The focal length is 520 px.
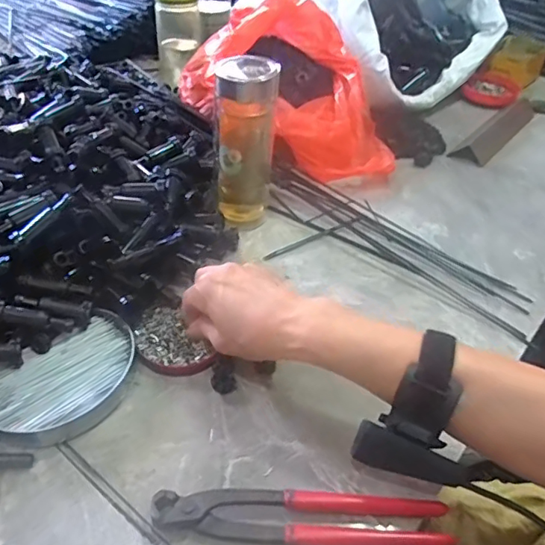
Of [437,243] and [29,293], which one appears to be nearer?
[29,293]

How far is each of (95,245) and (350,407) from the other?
27.1 cm

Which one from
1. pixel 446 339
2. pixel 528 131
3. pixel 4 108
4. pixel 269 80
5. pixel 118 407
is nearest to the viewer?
pixel 446 339

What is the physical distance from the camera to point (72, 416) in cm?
37.9

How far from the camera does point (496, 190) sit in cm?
70.5

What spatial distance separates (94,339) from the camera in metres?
0.44

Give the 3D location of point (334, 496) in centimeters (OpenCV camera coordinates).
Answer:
(4.3, 15.7, 36.2)

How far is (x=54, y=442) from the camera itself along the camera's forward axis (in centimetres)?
37.8

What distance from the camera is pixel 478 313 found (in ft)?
1.74

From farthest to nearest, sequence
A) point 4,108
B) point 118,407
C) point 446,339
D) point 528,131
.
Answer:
point 528,131
point 4,108
point 118,407
point 446,339

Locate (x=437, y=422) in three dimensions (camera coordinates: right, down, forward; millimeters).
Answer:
(107, 99, 351)

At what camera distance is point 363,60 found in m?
0.79

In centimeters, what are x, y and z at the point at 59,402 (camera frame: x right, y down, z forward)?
(-16.7, 10.2, 38.7)

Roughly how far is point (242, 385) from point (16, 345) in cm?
18.9

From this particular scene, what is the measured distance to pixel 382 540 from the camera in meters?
0.35

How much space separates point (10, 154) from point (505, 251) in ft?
1.76

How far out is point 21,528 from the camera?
32.9 cm

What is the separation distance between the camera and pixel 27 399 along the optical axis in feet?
1.26

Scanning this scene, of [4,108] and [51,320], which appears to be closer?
[51,320]

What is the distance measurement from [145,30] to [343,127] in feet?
1.52

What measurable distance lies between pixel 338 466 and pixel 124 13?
880 millimetres

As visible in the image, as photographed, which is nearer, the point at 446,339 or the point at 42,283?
the point at 446,339

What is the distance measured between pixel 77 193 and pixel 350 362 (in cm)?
29.8
